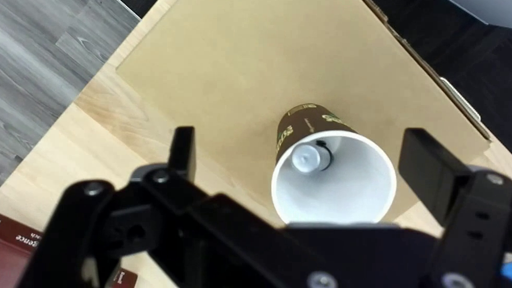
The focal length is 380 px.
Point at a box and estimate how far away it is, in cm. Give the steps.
Position in the image: (274, 40)
Edges: (227, 172), (385, 18)
Apparent span = √((385 − 227)² + (172 − 18)²) = 221 px
Actual span ≈ 21.2 cm
Depth = focal length × actual span / apparent span = 380 × 21.2 / 221 = 36.5 cm
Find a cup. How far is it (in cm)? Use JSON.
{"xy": [335, 175], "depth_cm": 33.1}
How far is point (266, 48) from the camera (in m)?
0.355
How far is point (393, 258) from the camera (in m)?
0.086
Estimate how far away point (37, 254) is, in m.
0.084
